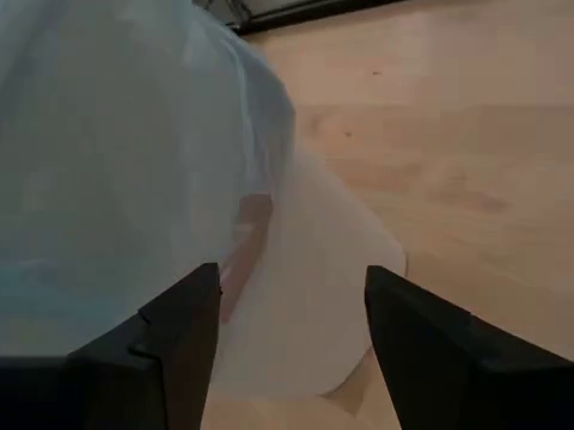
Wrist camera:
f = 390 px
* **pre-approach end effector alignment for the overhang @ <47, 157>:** Left by 7.8 centimetres, up by 2.9 centimetres
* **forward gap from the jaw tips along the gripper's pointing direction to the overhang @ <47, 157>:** 3.0 centimetres
